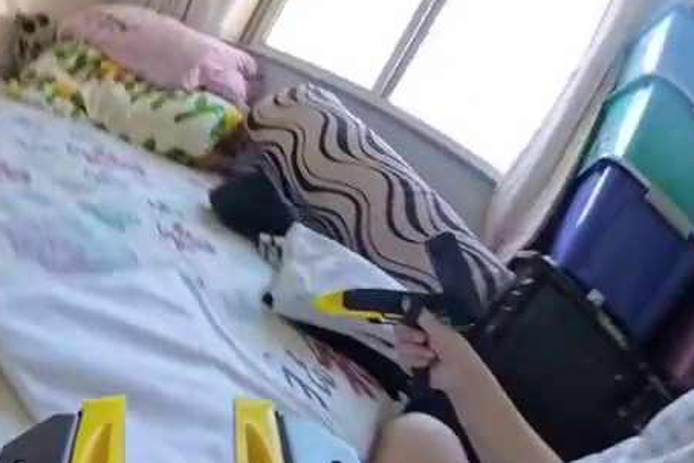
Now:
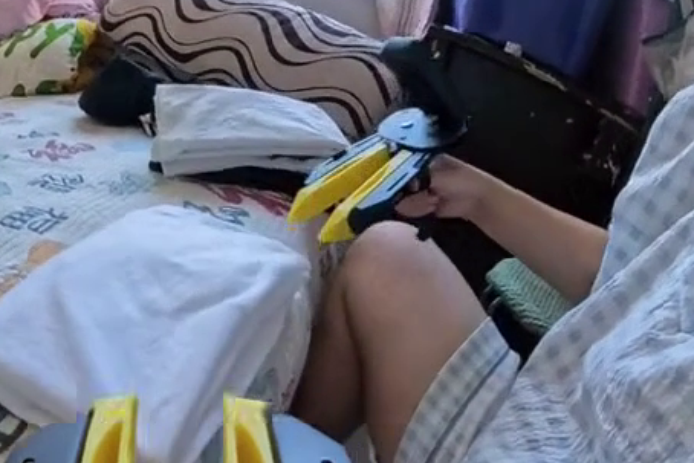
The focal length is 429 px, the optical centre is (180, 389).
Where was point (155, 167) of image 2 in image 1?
[266, 299]
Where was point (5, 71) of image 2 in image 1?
[146, 120]
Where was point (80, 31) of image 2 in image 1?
[226, 117]
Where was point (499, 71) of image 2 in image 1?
[573, 312]
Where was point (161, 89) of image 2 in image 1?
[298, 229]
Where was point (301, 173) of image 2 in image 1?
[384, 357]
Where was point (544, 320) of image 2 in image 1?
out of view
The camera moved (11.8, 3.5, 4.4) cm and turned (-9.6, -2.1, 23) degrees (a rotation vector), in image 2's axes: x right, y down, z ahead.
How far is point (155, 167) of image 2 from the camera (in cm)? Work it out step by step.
In image 1: (266, 299)
Lens distortion: too large to triangulate
Depth by eye ~ 64.6 cm
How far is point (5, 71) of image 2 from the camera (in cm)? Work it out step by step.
In image 1: (146, 120)
Lens distortion: too large to triangulate
Depth by eye ~ 121.3 cm
